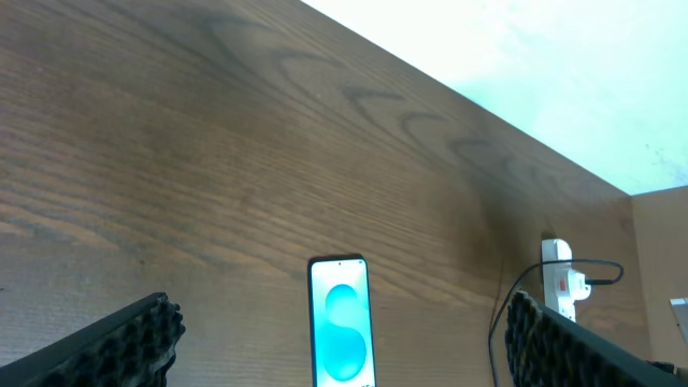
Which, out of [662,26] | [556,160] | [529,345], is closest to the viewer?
[529,345]

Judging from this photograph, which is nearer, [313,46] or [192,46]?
[192,46]

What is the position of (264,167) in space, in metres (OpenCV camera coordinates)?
(-0.089, -0.029, 0.381)

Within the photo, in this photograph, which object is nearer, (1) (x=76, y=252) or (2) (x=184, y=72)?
(1) (x=76, y=252)

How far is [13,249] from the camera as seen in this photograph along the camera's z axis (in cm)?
25.9

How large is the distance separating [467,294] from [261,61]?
421 millimetres

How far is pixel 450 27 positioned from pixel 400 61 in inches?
3.57

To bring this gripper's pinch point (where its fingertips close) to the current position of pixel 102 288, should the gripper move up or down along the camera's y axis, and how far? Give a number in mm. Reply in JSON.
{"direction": "down", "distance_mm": 44}

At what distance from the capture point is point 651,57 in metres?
0.484

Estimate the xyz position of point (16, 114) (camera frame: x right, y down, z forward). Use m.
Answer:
(-0.263, -0.063, 0.276)

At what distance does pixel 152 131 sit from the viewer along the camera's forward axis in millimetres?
327

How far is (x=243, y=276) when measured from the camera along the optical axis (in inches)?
13.58

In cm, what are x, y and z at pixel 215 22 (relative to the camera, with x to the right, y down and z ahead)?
(-14.5, -19.0, 38.3)

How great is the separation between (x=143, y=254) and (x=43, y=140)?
12.1 centimetres

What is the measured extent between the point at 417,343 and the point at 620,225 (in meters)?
0.726

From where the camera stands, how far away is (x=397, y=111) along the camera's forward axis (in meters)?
0.509

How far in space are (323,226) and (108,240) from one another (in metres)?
0.207

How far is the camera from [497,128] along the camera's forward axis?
25.22 inches

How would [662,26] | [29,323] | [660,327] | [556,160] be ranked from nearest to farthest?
1. [29,323]
2. [662,26]
3. [556,160]
4. [660,327]

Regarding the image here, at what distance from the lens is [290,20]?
0.437 m

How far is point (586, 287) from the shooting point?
58.5 cm

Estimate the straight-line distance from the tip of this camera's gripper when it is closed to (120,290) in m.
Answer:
0.274

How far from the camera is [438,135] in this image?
548 millimetres

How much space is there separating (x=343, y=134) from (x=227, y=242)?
0.197m

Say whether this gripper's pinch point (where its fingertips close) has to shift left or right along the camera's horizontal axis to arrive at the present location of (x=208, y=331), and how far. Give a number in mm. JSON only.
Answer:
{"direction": "left", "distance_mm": 126}

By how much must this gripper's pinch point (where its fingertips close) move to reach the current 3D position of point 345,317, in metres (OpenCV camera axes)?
(0.000, 0.103, 0.292)
